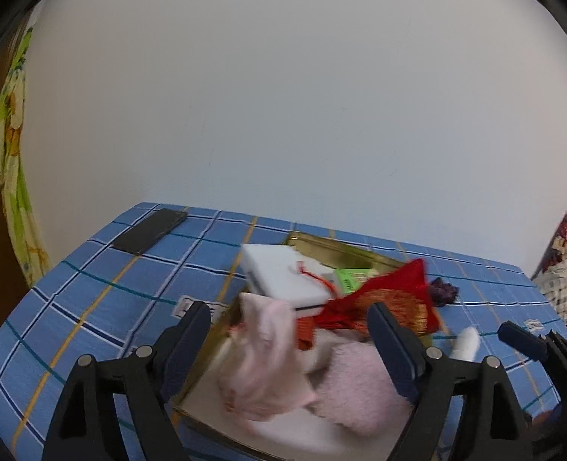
[request] If you stretched a string from the spot at (241,319) straight to the black phone seen at (149,231), how long would it be?
A: 21.4 in
B: 46.0 in
C: 4.6 in
D: 9.9 in
[reply] D: 9.9 in
[request] What's the length of the vector from the spot at (376,149) to the spot at (317,84)?
A: 6.4 in
B: 3.1 in
[reply] A: 6.4 in
[request] In this picture, how far from the camera is the spot at (376,149)?
A: 15.7 in
B: 32.5 in
C: 22.6 in
D: 10.9 in
[reply] A: 15.7 in
[request] Work out how far the black phone seen at (149,231) is from the camera's viewpoint.
A: 50.4 in
B: 26.5 in
C: 13.9 in
D: 95.9 in
[reply] C: 13.9 in
[request] From the camera's point of view, is the spot at (241,319) or the spot at (341,428) farther away?
A: the spot at (241,319)
B: the spot at (341,428)
[reply] A: the spot at (241,319)
